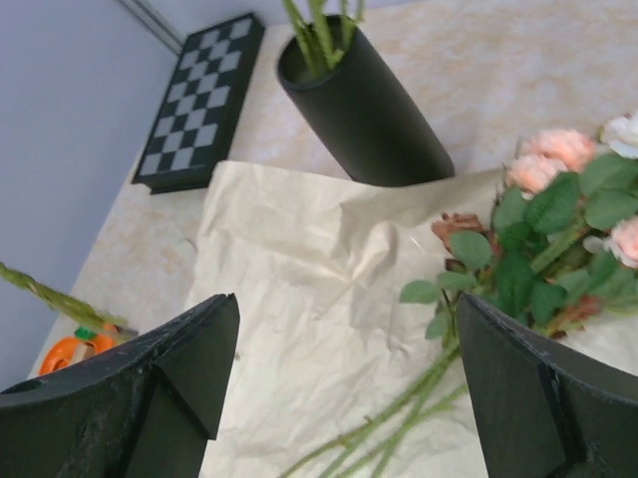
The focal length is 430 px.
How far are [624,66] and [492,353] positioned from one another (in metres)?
0.449

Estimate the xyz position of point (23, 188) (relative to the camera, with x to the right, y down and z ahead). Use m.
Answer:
(-0.478, -0.082, 0.736)

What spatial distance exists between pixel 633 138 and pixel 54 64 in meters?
0.831

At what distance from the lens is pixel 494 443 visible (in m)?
0.105

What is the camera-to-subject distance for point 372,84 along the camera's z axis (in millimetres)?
321

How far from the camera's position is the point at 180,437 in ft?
0.339

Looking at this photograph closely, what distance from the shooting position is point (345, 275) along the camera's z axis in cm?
46.3

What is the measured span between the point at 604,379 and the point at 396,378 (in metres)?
0.351

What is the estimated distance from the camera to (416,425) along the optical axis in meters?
0.378

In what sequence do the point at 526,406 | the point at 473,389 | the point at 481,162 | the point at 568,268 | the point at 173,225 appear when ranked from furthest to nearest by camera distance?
1. the point at 173,225
2. the point at 481,162
3. the point at 568,268
4. the point at 473,389
5. the point at 526,406

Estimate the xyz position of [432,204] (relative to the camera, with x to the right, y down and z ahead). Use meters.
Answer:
(0.115, -0.035, 0.429)

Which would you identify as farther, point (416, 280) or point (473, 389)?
point (416, 280)

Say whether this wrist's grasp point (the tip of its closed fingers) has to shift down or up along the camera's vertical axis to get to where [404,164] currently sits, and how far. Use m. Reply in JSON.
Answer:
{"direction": "up", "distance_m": 0.088}

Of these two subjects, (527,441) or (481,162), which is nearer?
(527,441)

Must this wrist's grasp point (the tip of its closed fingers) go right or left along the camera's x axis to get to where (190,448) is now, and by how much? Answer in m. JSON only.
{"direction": "left", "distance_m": 0.040}

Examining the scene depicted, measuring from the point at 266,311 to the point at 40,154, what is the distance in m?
0.523

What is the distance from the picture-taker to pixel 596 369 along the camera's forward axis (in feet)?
0.259

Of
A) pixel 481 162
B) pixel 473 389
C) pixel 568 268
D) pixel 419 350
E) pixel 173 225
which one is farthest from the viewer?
pixel 173 225

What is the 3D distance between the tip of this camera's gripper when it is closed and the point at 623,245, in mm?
256

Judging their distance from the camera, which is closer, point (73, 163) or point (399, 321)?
point (399, 321)

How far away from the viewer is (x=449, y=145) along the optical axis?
0.479 m

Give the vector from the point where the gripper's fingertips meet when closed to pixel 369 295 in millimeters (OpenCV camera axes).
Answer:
(44, 37, 294)

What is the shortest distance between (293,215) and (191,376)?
0.366 meters

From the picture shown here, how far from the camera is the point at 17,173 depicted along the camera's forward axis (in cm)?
72.7

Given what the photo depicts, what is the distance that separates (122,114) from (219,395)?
2.750 feet

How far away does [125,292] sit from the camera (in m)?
0.675

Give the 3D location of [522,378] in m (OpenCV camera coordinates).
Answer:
(0.043, 0.030, 0.088)
